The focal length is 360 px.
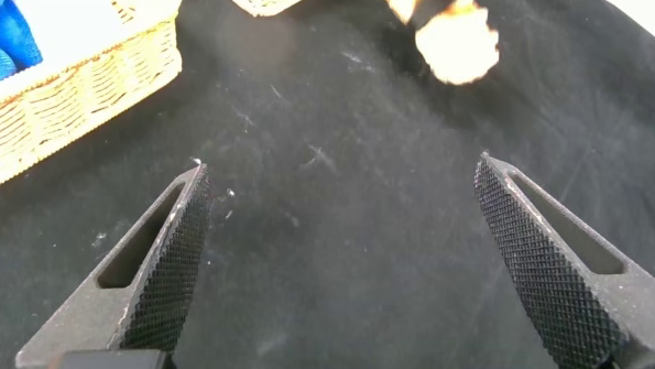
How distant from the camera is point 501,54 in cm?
43.7

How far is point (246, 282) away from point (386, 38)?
0.30m

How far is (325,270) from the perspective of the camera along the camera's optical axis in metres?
0.25

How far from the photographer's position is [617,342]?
0.07 meters

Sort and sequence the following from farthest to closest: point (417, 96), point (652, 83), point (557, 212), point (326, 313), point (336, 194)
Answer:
1. point (652, 83)
2. point (417, 96)
3. point (336, 194)
4. point (326, 313)
5. point (557, 212)

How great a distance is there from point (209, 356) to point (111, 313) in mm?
158

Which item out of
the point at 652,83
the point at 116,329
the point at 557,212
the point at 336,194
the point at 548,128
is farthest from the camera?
the point at 652,83

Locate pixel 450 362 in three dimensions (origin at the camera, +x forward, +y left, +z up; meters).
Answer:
(0.249, -0.086, -0.124)

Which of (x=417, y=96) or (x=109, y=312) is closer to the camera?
(x=109, y=312)

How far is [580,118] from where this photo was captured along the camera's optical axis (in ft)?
1.40

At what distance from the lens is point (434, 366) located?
24.4 cm

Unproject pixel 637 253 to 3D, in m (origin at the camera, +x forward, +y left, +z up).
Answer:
(0.358, -0.305, -0.068)

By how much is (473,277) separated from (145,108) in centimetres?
28.7

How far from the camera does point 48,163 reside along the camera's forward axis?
0.23 meters

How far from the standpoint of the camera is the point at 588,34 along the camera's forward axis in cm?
51.9

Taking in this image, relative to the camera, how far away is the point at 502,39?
1.482ft

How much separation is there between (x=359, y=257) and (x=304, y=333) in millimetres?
67

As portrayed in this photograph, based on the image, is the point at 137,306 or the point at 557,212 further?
the point at 557,212

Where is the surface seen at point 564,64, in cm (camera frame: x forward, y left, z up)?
(46.9, -30.6, 15.5)

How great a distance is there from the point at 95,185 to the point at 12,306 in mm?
80

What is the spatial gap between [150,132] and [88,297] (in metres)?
0.21

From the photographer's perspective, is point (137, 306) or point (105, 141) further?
point (105, 141)

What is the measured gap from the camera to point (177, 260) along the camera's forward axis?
92 millimetres
